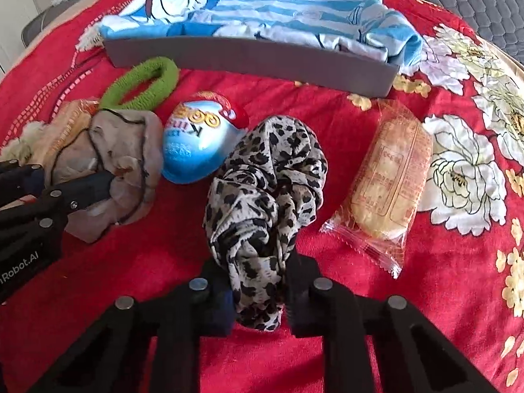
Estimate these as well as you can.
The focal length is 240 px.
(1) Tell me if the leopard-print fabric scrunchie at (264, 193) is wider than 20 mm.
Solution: Yes.
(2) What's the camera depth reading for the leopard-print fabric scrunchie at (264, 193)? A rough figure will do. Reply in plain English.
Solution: Its depth is about 100 mm.
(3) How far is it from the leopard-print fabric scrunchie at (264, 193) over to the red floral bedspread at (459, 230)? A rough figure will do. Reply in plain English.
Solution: Approximately 136 mm.
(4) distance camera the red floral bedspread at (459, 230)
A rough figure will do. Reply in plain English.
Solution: About 120 mm from the camera.
